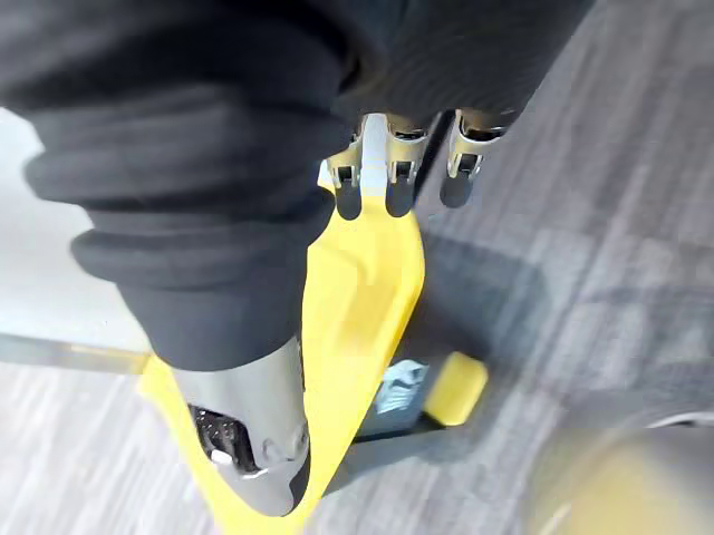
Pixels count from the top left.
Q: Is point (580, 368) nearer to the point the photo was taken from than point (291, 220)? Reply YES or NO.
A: NO
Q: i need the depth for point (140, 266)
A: About 5.2 centimetres
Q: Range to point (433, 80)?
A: About 6.9 centimetres
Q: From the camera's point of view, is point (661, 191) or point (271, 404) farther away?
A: Point (661, 191)
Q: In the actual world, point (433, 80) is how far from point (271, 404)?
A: About 7.4 centimetres
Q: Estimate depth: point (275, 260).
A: About 5.8 centimetres
